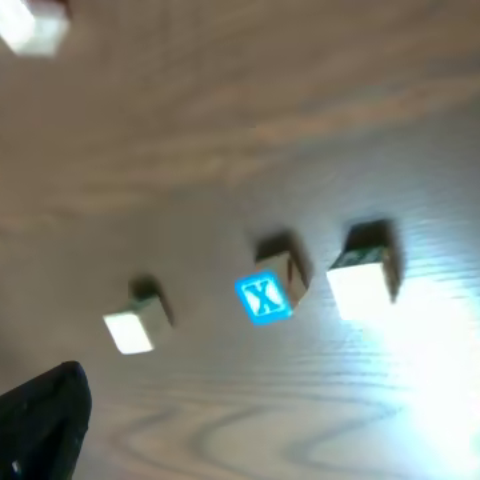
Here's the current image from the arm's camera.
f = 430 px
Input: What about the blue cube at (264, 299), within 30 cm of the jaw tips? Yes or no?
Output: yes
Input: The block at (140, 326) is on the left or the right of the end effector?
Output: left
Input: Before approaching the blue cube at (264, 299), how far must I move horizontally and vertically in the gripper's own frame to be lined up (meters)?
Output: left 0.019 m, then down 0.071 m
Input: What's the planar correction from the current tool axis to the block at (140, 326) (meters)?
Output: left 0.114 m, then down 0.118 m
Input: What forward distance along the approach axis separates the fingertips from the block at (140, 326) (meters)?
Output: 0.188 m
